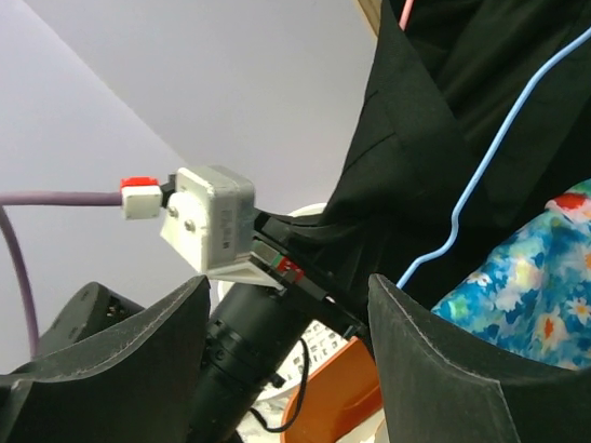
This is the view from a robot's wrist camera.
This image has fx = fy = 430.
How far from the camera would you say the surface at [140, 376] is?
About 8.7 cm from the camera.
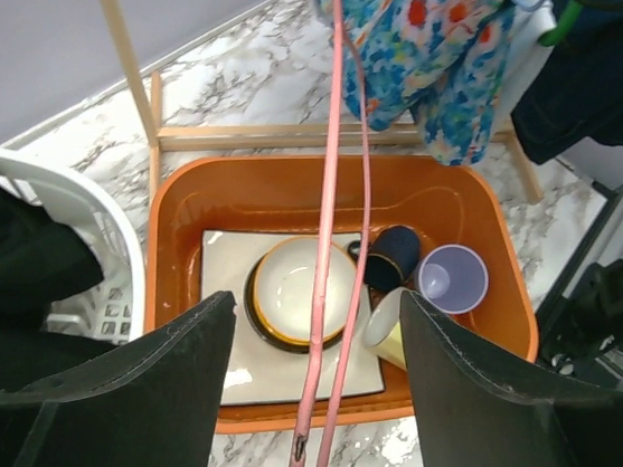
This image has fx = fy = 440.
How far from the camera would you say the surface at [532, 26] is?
About 34.8 cm from the camera.
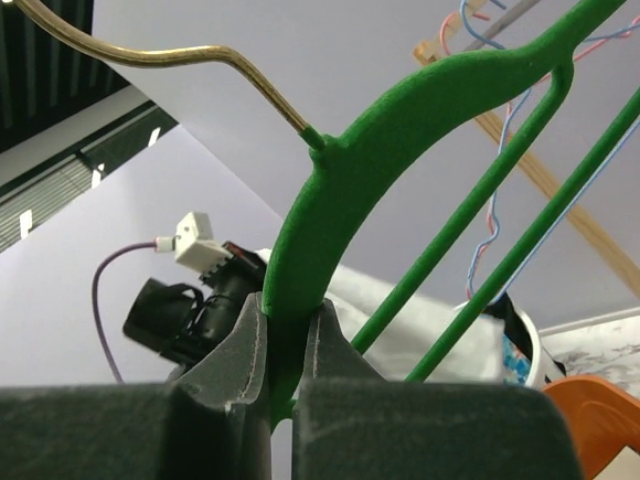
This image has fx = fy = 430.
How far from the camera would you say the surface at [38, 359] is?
About 78.9 cm from the camera.
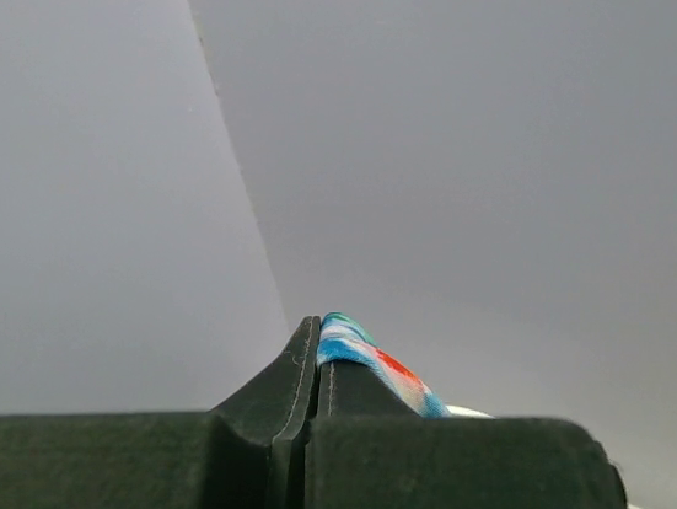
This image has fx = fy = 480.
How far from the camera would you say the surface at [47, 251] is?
About 39.6 cm from the camera.
